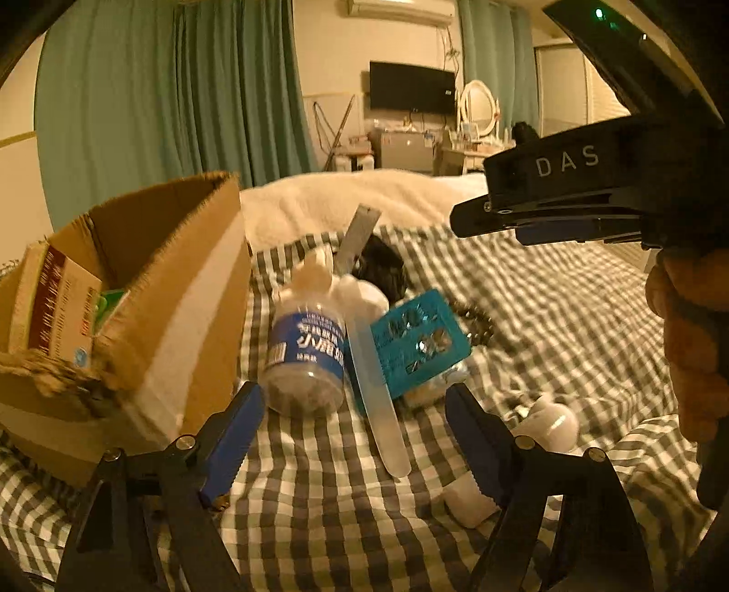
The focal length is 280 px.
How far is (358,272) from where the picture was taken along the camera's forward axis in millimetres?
286

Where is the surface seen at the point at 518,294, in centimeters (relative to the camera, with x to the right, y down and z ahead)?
(18.5, -2.0, 27.6)

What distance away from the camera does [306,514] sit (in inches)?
5.31

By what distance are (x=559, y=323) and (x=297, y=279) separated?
271 millimetres

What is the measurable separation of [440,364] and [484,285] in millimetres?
158

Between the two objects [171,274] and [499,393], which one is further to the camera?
[499,393]

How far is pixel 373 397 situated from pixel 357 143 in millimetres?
2054

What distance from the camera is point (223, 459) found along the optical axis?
6.9 cm

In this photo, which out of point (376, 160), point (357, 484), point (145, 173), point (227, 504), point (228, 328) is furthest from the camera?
point (376, 160)

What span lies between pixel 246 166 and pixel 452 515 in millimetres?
2414

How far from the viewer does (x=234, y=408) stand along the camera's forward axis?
87mm

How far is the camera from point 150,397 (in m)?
0.075

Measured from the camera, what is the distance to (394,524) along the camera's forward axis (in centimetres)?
12.3

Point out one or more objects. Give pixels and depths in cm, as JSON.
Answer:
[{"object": "bottle", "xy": [305, 360], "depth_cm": 17.9}]

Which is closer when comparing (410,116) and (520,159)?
(520,159)

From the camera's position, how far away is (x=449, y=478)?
14.8cm

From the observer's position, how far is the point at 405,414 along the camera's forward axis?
19.7 centimetres

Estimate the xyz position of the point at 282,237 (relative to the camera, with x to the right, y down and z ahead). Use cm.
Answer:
(-9.9, -10.3, 37.2)
